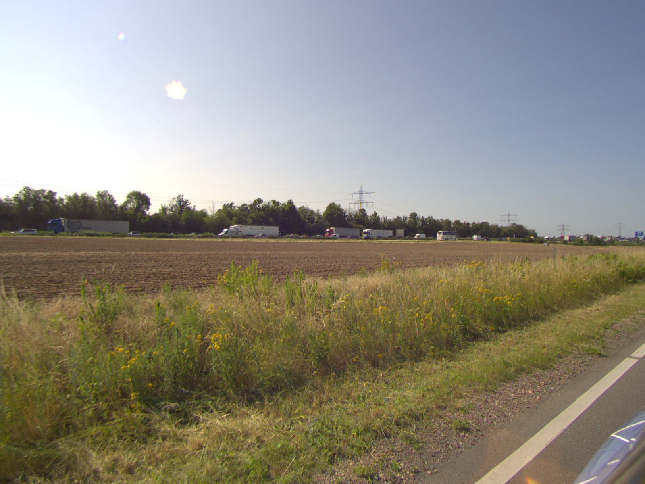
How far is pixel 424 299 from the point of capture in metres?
7.72

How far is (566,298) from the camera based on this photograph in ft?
34.6

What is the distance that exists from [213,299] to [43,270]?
8059 millimetres

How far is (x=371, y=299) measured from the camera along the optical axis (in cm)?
727

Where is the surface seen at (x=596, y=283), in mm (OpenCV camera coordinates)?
(8675, 1251, 13165)

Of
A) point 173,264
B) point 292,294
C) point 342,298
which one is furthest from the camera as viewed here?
point 173,264

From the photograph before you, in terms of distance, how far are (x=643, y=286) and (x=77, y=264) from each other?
19.1 m

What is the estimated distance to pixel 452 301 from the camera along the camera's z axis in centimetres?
804

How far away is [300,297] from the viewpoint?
681 cm

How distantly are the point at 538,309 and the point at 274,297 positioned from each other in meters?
6.11

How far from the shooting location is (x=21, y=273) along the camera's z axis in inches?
413

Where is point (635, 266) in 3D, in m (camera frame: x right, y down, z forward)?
(12.94, 0.97, 17.28)

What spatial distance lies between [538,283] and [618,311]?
2.02 meters

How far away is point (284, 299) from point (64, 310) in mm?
3364

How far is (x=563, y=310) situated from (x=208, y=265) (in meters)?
11.0

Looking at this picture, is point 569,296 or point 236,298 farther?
point 569,296

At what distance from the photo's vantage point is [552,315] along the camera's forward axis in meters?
8.74

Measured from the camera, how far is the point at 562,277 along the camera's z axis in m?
11.3

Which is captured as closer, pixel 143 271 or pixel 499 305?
pixel 499 305

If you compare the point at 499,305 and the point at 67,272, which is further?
the point at 67,272

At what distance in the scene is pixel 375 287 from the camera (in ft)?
28.3

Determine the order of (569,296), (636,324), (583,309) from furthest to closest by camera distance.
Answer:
(569,296) → (583,309) → (636,324)

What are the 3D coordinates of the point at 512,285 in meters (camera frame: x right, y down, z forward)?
(4.35, 0.96, 9.43)
